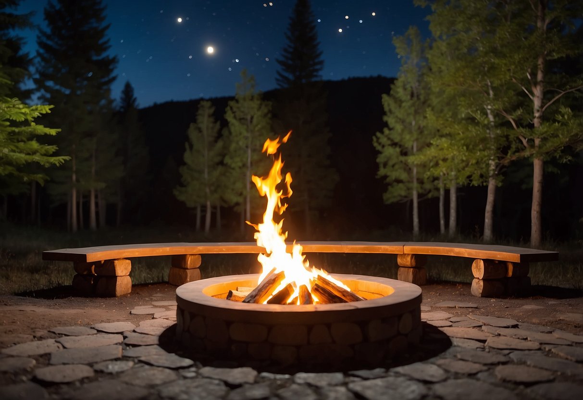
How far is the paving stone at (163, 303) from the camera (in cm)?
661.5
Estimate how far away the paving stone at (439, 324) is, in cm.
531.6
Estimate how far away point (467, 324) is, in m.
5.26
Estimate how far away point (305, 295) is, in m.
4.71
